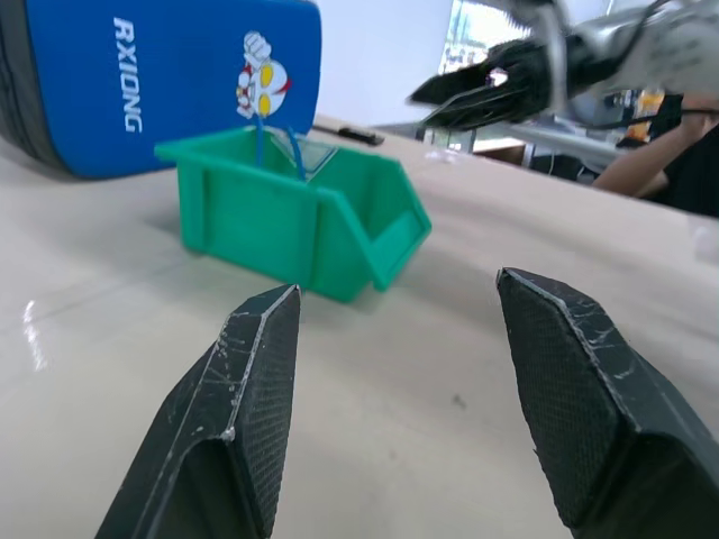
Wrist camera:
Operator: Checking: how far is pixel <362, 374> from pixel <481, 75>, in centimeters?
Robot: 27.0
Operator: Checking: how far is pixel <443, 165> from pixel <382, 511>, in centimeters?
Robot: 59.5
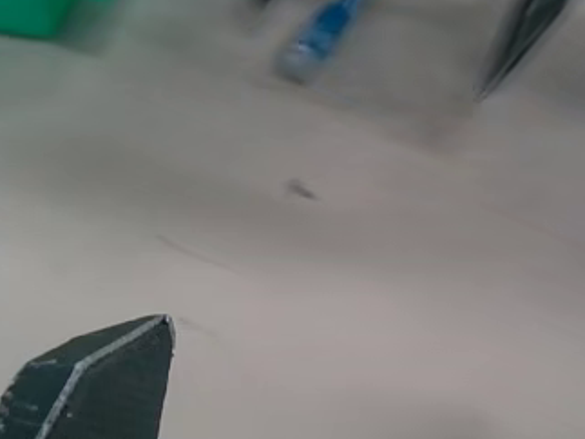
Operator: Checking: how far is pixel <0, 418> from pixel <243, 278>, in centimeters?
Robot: 10.2
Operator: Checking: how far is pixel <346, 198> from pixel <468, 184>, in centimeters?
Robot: 3.4
